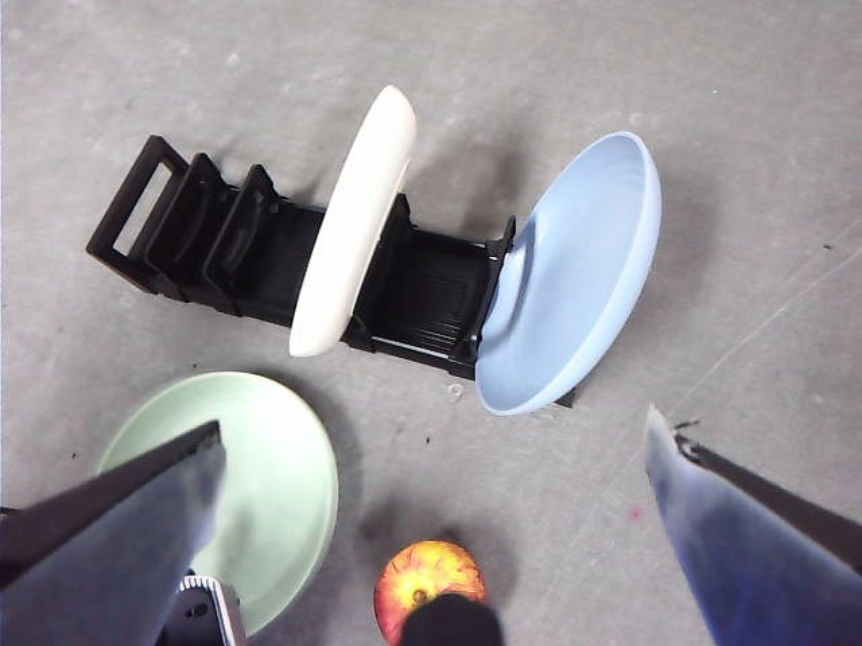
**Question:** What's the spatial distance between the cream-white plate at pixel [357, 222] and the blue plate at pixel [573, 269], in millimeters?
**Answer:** 167 millimeters

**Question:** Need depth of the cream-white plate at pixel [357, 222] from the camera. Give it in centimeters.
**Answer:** 34.1 centimeters

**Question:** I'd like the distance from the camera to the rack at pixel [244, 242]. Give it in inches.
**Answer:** 20.9 inches

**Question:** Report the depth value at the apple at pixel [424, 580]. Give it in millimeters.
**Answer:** 371 millimeters

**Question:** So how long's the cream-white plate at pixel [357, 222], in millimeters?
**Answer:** 177 millimeters

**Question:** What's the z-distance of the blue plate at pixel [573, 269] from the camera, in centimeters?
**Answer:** 43.0 centimeters

